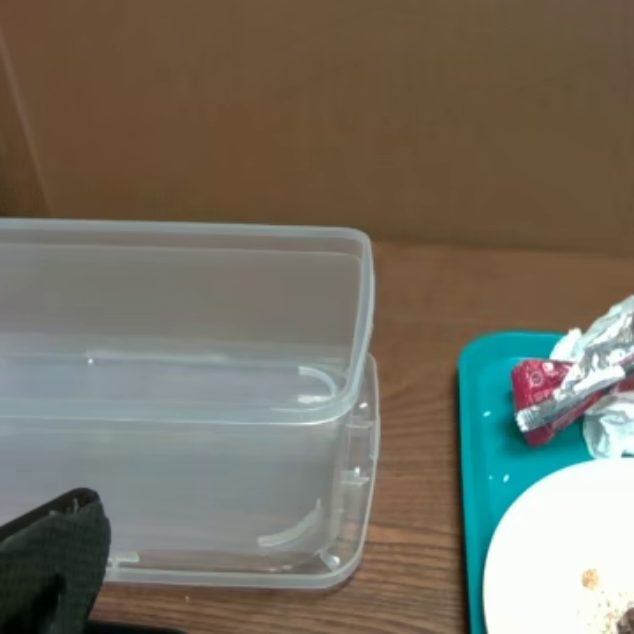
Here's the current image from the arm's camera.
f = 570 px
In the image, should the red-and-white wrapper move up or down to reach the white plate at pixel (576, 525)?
down
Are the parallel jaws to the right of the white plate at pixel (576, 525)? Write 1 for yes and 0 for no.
0
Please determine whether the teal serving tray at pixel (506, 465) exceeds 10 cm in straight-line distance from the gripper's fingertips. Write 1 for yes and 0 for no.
1
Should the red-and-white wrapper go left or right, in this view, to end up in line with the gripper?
left
